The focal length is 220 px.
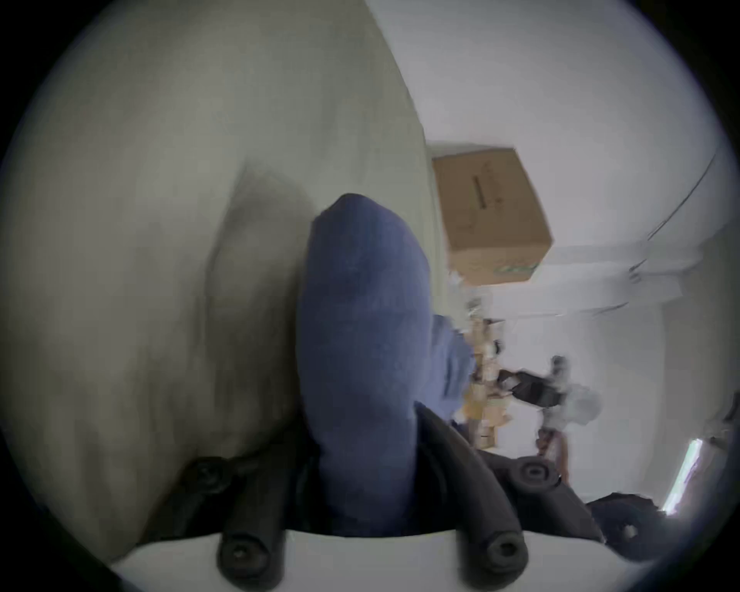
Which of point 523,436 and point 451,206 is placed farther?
point 523,436

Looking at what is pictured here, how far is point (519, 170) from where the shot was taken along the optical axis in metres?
0.83

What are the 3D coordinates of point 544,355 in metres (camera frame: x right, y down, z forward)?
(2.592, 0.865, 2.525)

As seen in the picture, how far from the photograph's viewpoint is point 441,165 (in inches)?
39.90

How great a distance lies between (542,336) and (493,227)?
285.3 centimetres

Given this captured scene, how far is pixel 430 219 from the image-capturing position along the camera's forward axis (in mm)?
421

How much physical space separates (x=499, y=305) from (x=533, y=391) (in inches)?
118.03

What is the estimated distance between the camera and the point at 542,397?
0.25 metres

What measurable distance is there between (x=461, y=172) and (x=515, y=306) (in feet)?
8.44

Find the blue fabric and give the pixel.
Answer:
(361, 359)

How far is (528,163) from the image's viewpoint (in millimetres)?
919

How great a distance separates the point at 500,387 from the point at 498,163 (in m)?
1.13

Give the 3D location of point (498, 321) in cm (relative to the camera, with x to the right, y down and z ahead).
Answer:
(192.3, 36.3, 293.6)

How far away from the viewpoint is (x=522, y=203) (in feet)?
2.61

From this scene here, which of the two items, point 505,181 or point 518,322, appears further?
point 518,322

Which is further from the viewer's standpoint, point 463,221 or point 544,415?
point 463,221

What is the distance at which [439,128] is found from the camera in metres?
0.83

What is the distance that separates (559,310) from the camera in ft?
8.20
